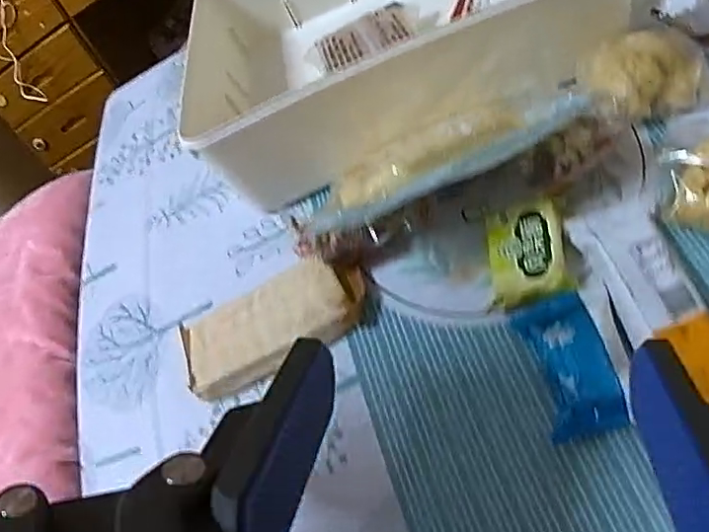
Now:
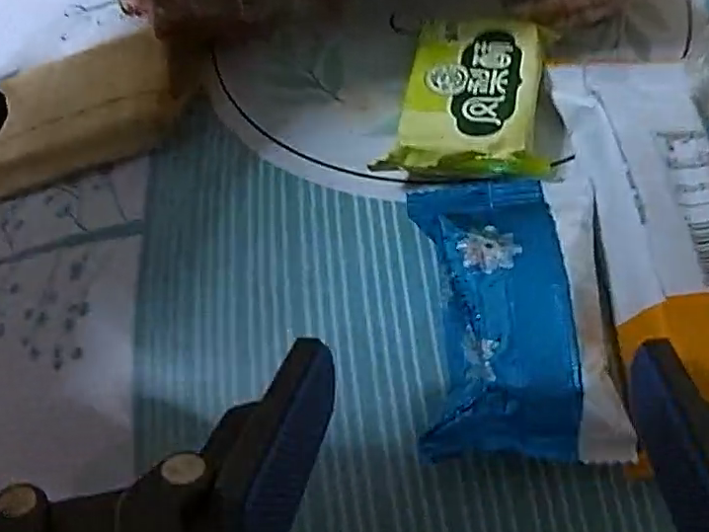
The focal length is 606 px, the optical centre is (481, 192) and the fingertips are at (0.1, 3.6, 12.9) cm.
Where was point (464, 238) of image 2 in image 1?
[545, 333]
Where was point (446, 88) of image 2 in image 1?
[512, 254]
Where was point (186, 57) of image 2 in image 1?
[345, 273]
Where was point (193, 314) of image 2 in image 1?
[409, 416]
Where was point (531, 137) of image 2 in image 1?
[565, 267]
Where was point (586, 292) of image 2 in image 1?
[613, 342]
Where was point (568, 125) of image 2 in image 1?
[583, 254]
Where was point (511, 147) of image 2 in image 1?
[556, 278]
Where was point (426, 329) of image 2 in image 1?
[539, 384]
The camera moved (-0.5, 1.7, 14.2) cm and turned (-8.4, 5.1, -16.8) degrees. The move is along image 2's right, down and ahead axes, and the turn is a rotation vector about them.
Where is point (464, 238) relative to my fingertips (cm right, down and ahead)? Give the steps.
In image 1: (545, 333)
Lens distortion: small
With the camera's turn undone = (545, 333) rotated by (8.4, -5.1, 16.8) degrees = (461, 247)
Parallax in y = 247 - 238 = 9 px, too small to triangulate
Estimated depth ≈ 14.9 cm
Right of the camera = (x - centre x) * depth / focal length = (464 - 481) * 14.9 / 606 = -0.4 cm
Down from the camera = (y - centre y) * depth / focal length = (238 - 192) * 14.9 / 606 = 1.1 cm
From the fingertips = (right, down, depth) - fingertips = (-0.4, 1.1, 14.9) - (0.1, 3.6, 12.9) = (-0.5, -2.5, 2.0) cm
Between the fingers? no
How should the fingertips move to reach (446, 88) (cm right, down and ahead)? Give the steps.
In image 1: (512, 254)
Lens distortion: small
With the camera's turn undone = (512, 254) rotated by (8.4, -5.1, 16.8) degrees = (452, 165)
Parallax in y = 165 - 88 = 77 px
Pixels from centre = 165 - 192 = -27 px
Depth = (focal length * move down - pixels from centre * move ahead) / parallax = (606 * 1.7 - (-27) * 14.2) / 77 = (1030.2 - (-383.4)) / 77 = 1413.6 / 77 = 18.4 cm
Right of the camera = (x - centre x) * depth / focal length = (446 - 481) * 18.4 / 606 = -1.1 cm
Down from the camera = (y - centre y) * depth / focal length = (88 - 192) * 18.4 / 606 = -3.2 cm
From the fingertips = (right, down, depth) - fingertips = (-1.1, -3.2, 18.4) - (0.1, 3.6, 12.9) = (-1.2, -6.8, 5.5) cm
Between the fingers? no
